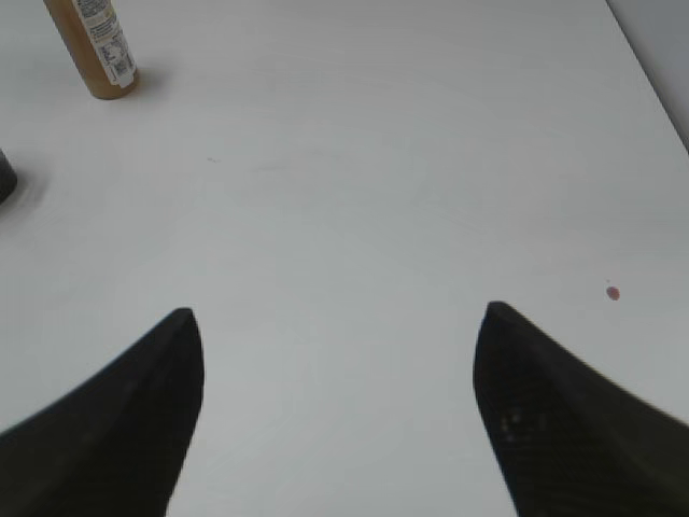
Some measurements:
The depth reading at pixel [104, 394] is 8 cm.
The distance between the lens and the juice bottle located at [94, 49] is 47 cm.
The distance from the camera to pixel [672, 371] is 33 cm.
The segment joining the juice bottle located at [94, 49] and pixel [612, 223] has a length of 45 cm.
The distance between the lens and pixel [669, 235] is 40 cm.
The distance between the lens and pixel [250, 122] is 48 cm.
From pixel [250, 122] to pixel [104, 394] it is 43 cm.
